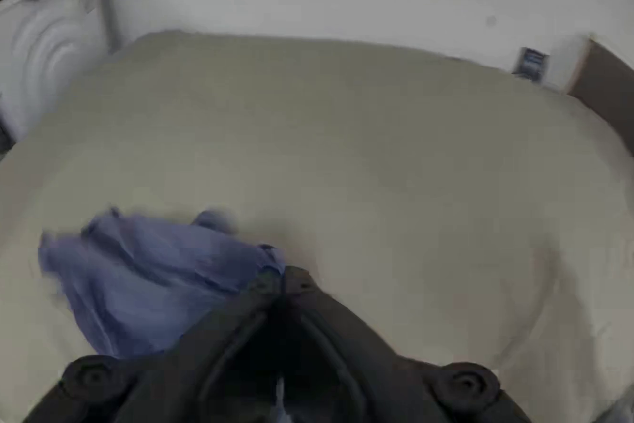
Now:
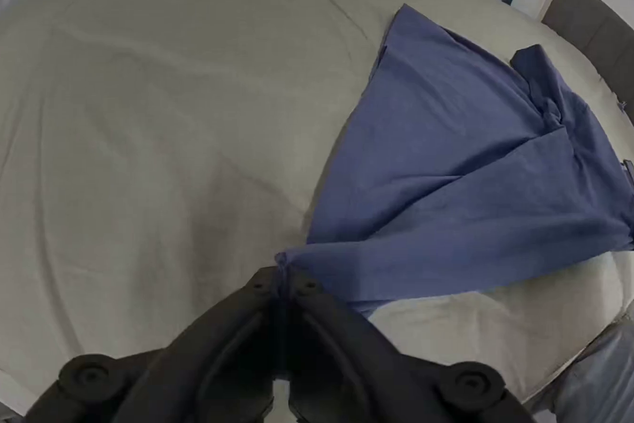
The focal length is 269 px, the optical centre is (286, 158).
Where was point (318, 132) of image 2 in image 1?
hidden
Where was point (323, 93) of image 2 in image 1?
[376, 307]
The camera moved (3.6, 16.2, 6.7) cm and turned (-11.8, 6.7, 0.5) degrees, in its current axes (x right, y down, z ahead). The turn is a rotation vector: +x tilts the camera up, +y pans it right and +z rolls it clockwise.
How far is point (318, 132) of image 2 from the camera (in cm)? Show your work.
Match in image 1: hidden, so can't triangulate
Depth by eye ≈ 20.2 cm
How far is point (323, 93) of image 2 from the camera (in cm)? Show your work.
Match in image 1: (376, 307)
Lens distortion: too large to triangulate
Depth by eye ≈ 22.7 cm
